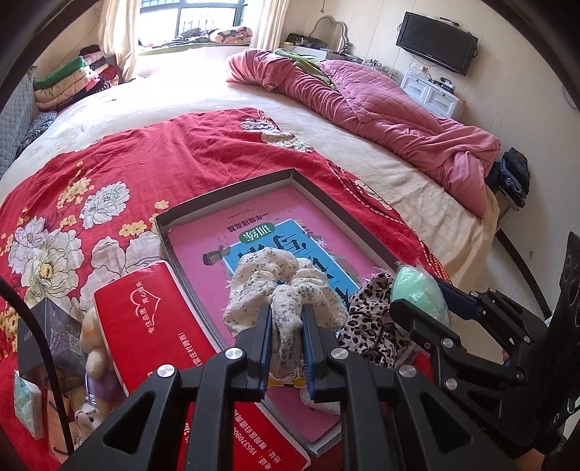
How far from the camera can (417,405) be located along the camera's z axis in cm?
4.8

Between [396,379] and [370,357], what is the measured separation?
0.12m

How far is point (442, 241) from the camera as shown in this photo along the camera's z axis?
14.22 inches

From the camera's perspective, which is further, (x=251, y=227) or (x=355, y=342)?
(x=251, y=227)

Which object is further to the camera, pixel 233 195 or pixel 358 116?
pixel 358 116

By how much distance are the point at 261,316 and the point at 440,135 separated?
2.493 ft

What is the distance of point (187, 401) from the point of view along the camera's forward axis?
0.06 meters

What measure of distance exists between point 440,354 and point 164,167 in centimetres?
45.4

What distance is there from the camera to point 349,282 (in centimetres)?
26.3

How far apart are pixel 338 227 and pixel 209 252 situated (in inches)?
7.12

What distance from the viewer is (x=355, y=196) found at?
36.1cm

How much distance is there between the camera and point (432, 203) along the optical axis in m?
0.44

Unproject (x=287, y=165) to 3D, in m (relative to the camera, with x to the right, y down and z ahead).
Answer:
(-0.001, -0.160, 0.383)

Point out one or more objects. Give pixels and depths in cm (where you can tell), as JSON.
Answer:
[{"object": "grey tray", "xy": [232, 189], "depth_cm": 29.3}, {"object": "red floral blanket", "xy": [109, 174], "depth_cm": 31.5}, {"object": "dark box", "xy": [51, 337]}, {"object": "green puff", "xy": [421, 292], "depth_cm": 12.8}, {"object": "tissue packet", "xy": [25, 402]}, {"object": "cream floral scrunchie", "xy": [281, 286], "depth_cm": 12.2}]

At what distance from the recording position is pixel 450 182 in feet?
1.60

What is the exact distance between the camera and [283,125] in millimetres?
538

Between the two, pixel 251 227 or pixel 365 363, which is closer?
pixel 365 363

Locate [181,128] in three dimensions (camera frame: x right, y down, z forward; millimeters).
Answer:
(-259, -304, 432)
